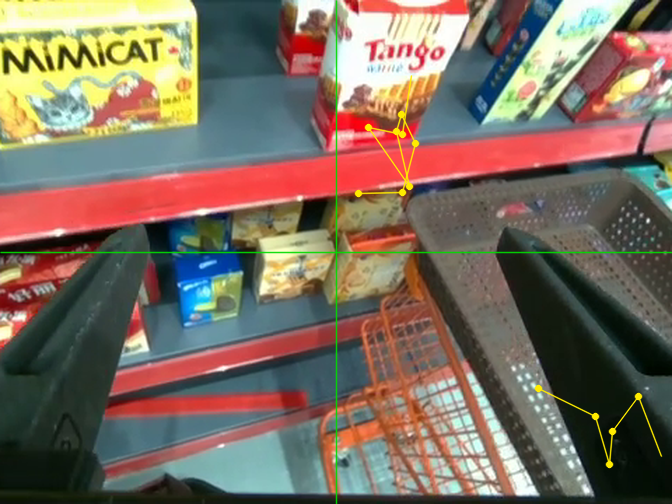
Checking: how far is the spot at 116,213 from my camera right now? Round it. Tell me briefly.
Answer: 39 cm from the camera.
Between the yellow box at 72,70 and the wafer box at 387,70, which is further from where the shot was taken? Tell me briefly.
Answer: I'd go with the wafer box.
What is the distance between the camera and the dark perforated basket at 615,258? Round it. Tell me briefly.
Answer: Approximately 66 cm.
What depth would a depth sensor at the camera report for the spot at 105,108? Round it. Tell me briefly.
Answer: It's 37 cm away.
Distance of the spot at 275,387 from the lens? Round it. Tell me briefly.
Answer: The camera is 115 cm from the spot at 275,387.
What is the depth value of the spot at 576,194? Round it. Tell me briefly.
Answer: 63 cm, roughly.
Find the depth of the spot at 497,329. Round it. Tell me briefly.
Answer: About 55 cm.
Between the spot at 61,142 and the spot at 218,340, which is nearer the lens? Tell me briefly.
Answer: I'd say the spot at 61,142.
